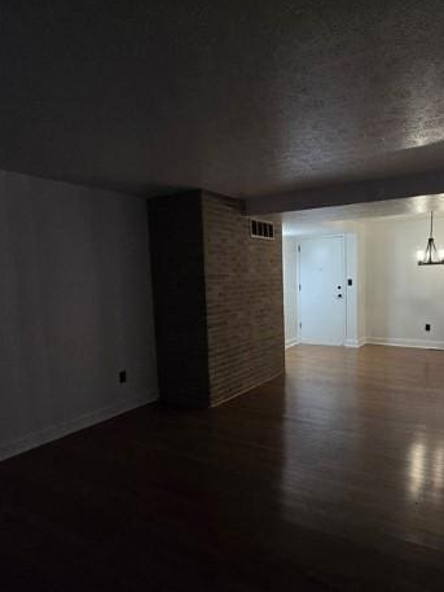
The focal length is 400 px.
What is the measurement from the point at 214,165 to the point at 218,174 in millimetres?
287

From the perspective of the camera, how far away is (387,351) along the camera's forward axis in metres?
6.72

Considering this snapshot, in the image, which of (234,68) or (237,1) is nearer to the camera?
(237,1)

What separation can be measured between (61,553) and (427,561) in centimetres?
190

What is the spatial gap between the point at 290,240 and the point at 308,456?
5236mm

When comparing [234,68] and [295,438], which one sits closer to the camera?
[234,68]

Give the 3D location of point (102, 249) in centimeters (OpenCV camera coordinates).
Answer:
(-118, -45, 430)

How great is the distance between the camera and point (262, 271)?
5.28 metres

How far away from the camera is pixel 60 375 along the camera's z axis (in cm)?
389

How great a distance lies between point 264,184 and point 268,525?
3.02m

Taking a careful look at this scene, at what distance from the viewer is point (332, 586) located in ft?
5.67

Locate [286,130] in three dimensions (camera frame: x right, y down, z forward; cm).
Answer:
(42, -101, 256)

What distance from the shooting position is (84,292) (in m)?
4.13

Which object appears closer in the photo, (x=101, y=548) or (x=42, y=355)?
(x=101, y=548)

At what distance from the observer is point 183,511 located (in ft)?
8.02

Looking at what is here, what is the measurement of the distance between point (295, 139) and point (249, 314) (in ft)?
8.65

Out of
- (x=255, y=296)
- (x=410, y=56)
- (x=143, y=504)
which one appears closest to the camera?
(x=410, y=56)

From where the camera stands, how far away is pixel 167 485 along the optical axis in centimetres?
278

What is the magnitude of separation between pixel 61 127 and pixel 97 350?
89.9 inches

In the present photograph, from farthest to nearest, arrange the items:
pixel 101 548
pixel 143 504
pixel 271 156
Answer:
1. pixel 271 156
2. pixel 143 504
3. pixel 101 548

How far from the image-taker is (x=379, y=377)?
205 inches

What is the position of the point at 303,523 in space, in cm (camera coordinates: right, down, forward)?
(48, 132, 220)

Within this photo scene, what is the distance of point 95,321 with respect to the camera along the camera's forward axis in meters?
4.21
